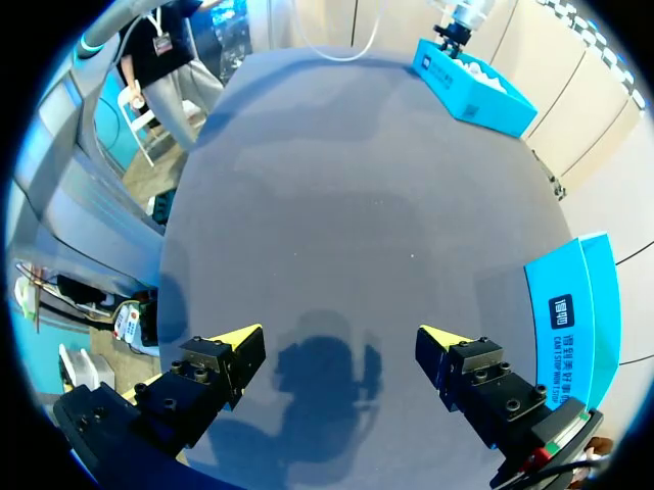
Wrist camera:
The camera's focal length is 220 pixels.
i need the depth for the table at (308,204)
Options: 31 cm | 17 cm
31 cm
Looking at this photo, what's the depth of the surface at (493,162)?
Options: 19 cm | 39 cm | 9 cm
39 cm
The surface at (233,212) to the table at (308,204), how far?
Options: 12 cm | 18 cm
12 cm
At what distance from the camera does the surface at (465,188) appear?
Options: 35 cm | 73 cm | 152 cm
35 cm
